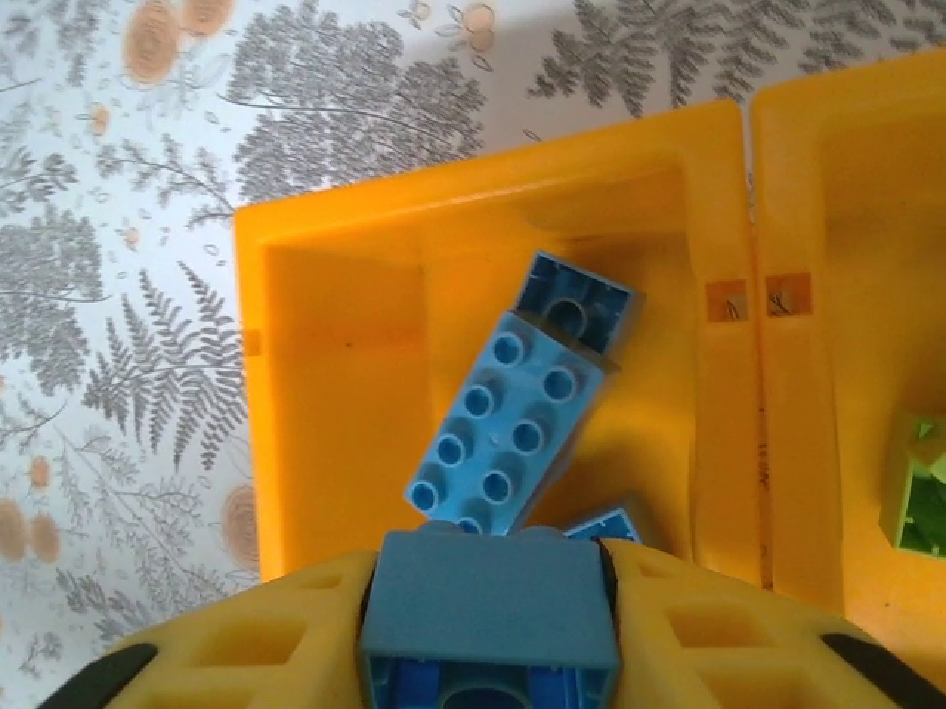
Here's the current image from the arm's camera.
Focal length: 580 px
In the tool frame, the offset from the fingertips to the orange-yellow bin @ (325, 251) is 4.2 cm left, 3.1 cm up and 8.5 cm forward.
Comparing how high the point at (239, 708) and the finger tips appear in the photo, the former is lower.
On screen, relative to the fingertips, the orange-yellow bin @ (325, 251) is higher.
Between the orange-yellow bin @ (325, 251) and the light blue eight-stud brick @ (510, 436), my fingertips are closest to the light blue eight-stud brick.
